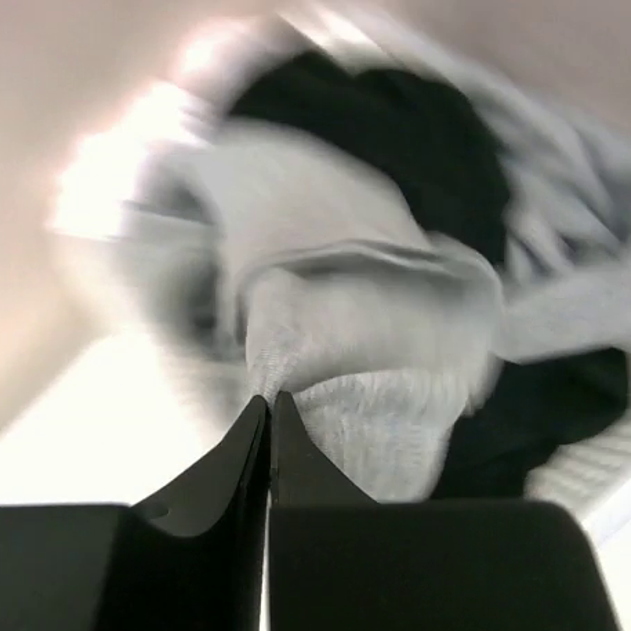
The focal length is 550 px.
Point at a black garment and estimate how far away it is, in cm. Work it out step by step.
Position in the image: (409, 124)
Endpoints: (280, 65), (509, 200)
Size in the image = √((509 − 280)² + (200 − 65)²) = 266 px
Actual size ≈ 16.1 cm
Distance = focal length × actual size ÷ size in the image = 550 × 16.1 ÷ 266 = 33.3 cm
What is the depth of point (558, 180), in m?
0.288
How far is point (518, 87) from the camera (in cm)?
30.7
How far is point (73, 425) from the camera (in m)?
0.506
